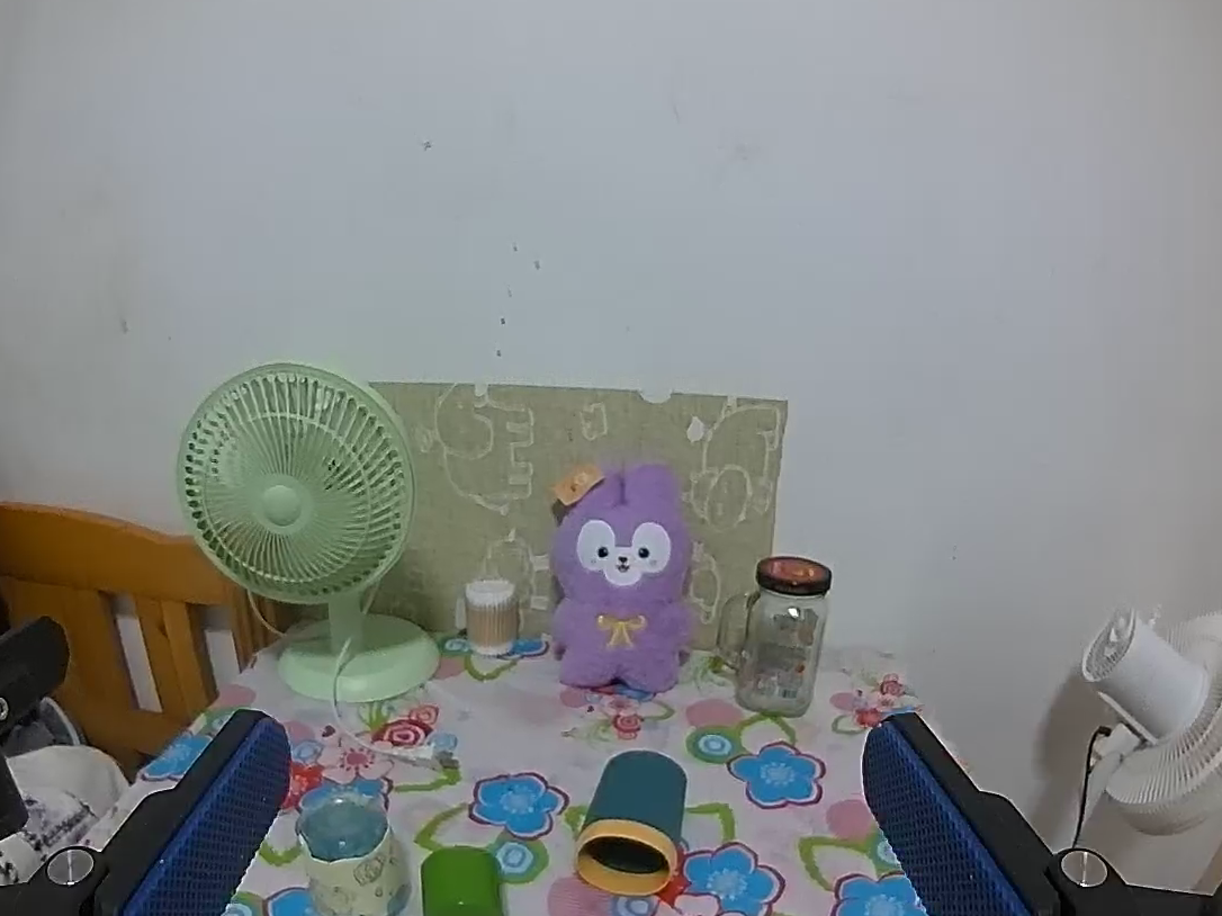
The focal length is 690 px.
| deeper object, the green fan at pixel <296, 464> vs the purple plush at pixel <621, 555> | The purple plush |
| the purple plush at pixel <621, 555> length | 21 cm |
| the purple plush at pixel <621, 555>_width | 13 cm |
